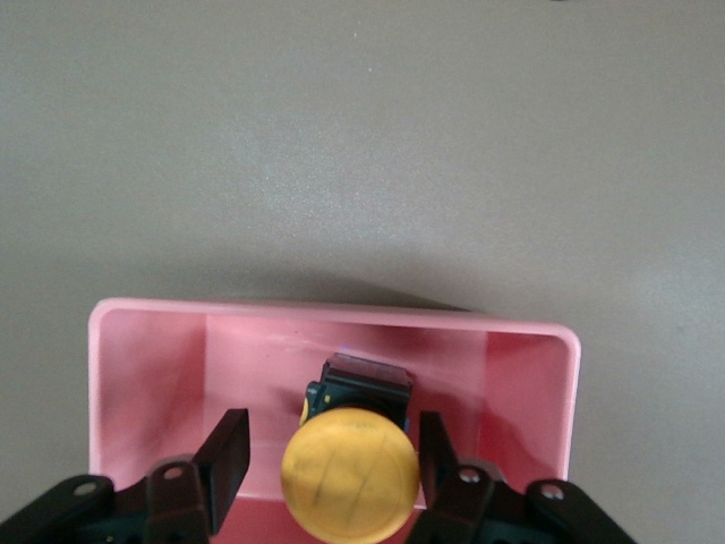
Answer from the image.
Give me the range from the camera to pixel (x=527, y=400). approx. 15.7 centimetres
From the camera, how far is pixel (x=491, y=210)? approx. 19.4 centimetres
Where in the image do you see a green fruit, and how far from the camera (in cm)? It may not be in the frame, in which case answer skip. skip
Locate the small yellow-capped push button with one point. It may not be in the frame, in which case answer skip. (x=348, y=474)
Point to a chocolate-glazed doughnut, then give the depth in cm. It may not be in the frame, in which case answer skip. skip
